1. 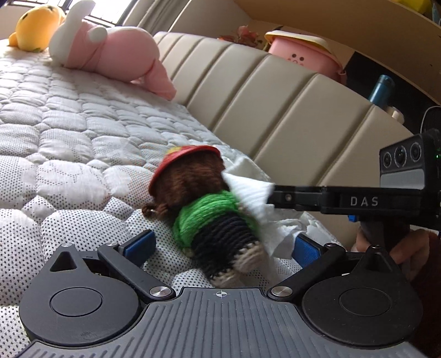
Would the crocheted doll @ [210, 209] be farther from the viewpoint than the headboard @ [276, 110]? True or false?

False.

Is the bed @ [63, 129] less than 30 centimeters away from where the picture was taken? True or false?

True.

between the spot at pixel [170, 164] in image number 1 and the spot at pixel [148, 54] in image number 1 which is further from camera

spot at pixel [148, 54] in image number 1

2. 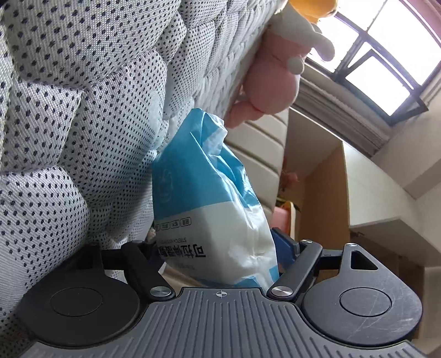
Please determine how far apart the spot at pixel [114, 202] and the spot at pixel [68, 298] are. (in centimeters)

6.0

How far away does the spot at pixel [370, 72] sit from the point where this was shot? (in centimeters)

147.6

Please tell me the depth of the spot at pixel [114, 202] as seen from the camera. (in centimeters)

9.9

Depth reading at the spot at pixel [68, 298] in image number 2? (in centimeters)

4.6

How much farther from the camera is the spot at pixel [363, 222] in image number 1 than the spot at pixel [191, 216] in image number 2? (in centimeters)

5.1

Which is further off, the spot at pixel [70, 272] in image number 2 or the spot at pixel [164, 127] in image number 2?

spot at pixel [164, 127] in image number 2

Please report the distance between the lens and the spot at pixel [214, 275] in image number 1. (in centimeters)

13.7

